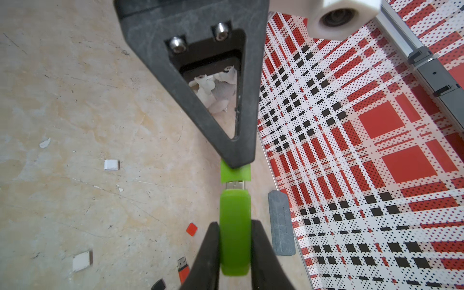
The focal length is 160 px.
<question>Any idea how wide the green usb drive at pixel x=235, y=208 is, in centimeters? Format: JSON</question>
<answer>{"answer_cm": 1.7}</answer>
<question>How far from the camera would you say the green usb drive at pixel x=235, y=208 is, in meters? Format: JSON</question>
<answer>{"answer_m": 0.091}</answer>
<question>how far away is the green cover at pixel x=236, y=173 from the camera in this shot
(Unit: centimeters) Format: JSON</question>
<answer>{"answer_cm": 9.2}</answer>
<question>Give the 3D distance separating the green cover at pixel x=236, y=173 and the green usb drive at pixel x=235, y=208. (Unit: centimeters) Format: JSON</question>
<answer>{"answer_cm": 1.8}</answer>
